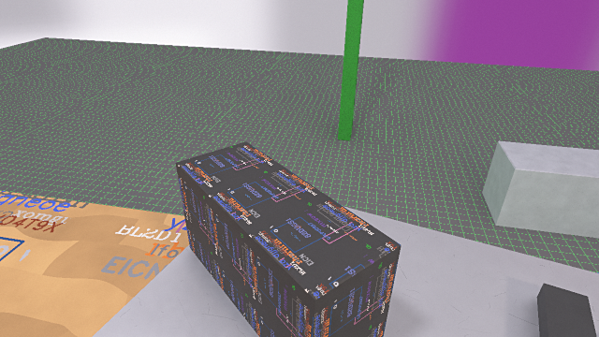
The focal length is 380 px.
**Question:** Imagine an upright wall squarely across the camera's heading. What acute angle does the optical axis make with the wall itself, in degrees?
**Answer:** 60°.

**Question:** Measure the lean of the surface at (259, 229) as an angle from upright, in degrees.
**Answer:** 90°.

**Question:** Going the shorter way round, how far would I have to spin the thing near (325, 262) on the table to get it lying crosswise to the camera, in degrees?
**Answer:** 52°.

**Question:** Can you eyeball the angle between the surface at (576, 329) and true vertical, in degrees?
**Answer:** 90°.

